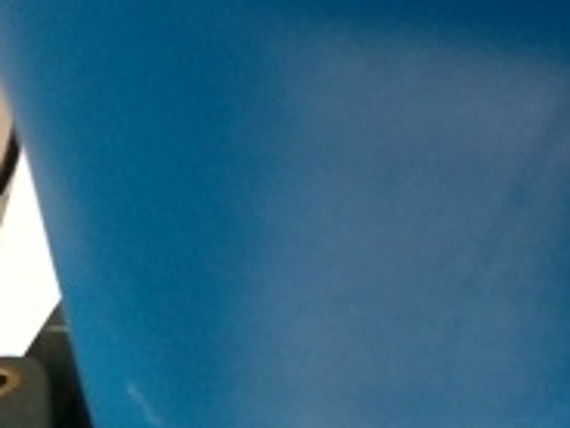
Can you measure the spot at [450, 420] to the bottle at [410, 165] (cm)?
~2.6 centimeters

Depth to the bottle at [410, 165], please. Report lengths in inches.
Its depth is about 1.7 inches.

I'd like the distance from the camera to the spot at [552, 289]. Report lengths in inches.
About 1.9 inches from the camera.

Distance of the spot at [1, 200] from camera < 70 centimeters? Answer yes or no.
yes

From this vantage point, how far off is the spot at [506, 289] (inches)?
Looks like 1.9 inches.

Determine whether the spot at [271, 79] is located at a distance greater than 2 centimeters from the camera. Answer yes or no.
yes

